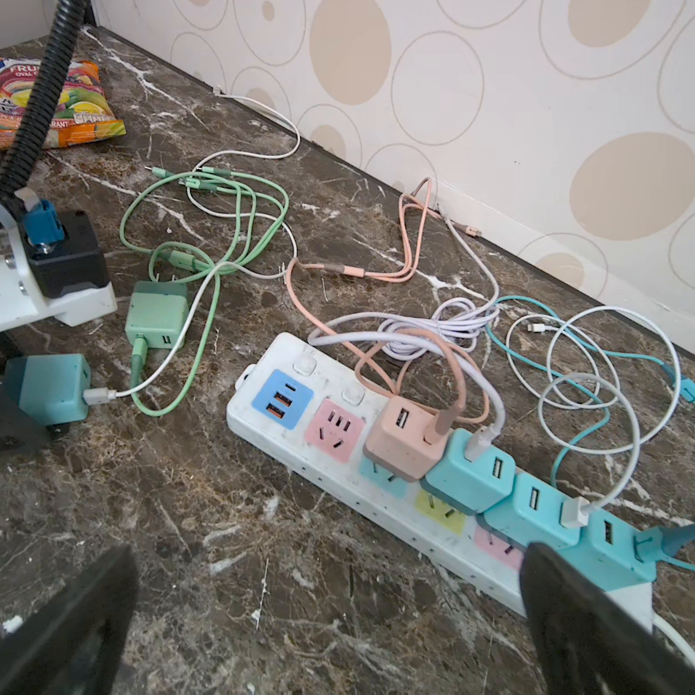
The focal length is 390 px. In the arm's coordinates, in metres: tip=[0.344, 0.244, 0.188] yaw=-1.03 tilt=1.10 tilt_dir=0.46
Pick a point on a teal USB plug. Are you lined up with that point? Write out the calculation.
Teal USB plug: at (523, 517)
Spot straight below the gripper: (276, 612)
Error right in the picture ≈ 0.130 m
Error up in the picture ≈ 0.038 m
Picture right, in the arm's axes = (cos(yaw), sin(yaw)) = (cos(-1.03), sin(-1.03)) = (0.515, -0.857)
Picture up, in the arm's axes = (-sin(yaw), cos(yaw)) = (0.857, 0.515)
Move = error right × picture right + error up × picture up = 0.130 × (0.515, -0.857) + 0.038 × (0.857, 0.515) = (0.100, -0.092) m
New position = tip + move = (0.344, 0.244) + (0.100, -0.092) = (0.444, 0.152) m
Length of the move = √(0.100² + (-0.092)²) = 0.136 m
Lined up (within 0.02 m)? 0.136 ≥ 0.02, so no
